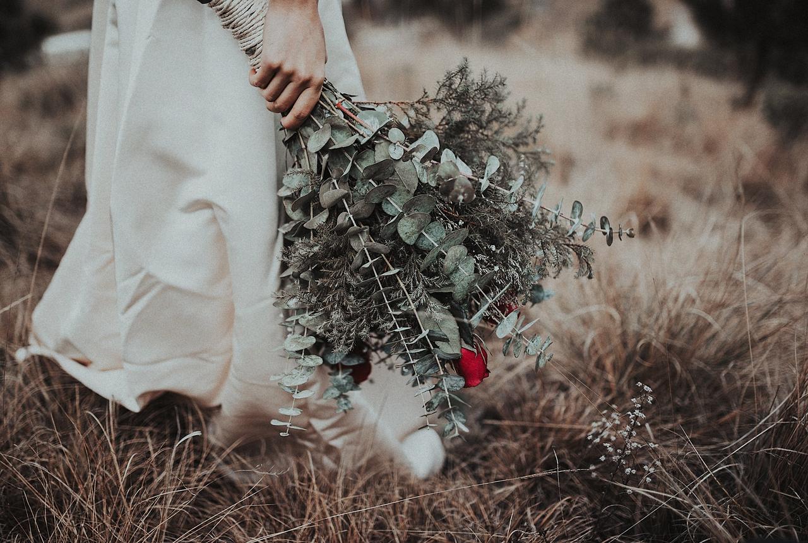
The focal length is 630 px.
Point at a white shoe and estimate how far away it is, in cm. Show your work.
Position in the image: (423, 453)
Edge pixels: (420, 429), (428, 478)
Size in the image = √((428 − 420)² + (478 − 429)²) = 50 px
Real size ≈ 6.6 cm
Distance = focal length × real size / size in the image = 630 × 6.6 / 50 = 83.2 cm
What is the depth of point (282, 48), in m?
0.596
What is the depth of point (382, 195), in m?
0.593
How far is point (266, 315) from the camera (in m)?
0.682
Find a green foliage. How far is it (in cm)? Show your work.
Position in the image: (418, 236)
Edge pixels: (285, 430), (495, 75)
Size in the image = √((495 − 285)² + (430 − 75)²) = 412 px
Real size ≈ 40.7 cm
Distance = focal length × real size / size in the image = 630 × 40.7 / 412 = 62.2 cm
